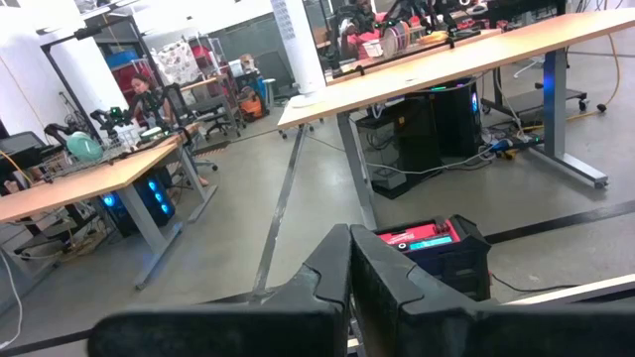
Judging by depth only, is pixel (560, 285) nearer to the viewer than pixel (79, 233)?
Yep
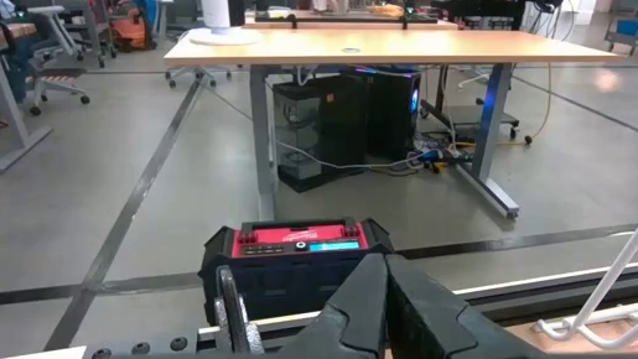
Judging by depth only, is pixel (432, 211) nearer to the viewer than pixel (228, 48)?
Nope
